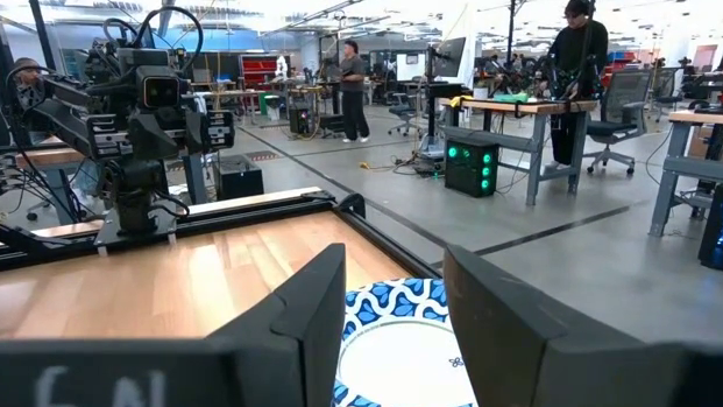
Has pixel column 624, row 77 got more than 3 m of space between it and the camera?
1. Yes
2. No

1.

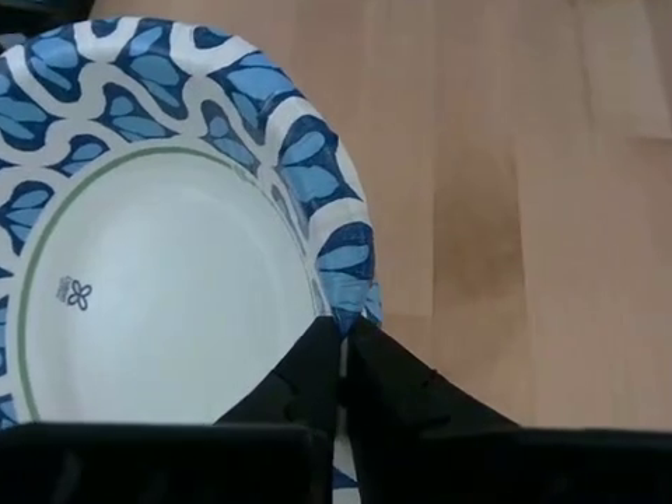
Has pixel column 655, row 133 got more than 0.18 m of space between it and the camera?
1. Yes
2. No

1.

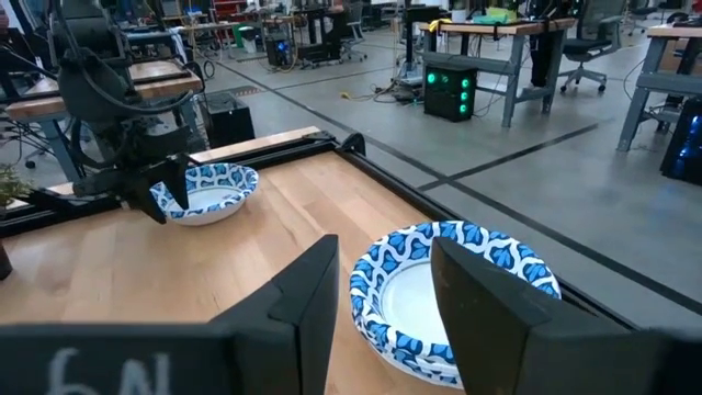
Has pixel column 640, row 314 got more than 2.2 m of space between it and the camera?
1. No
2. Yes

1.

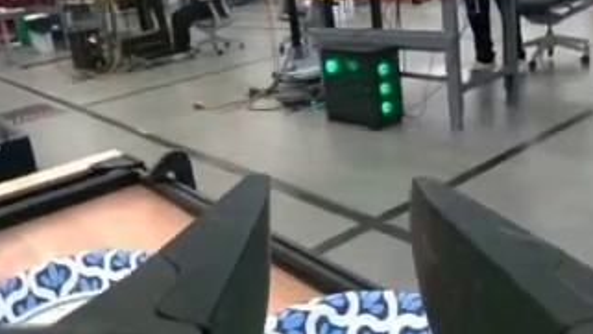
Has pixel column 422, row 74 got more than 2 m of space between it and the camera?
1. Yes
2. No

1.

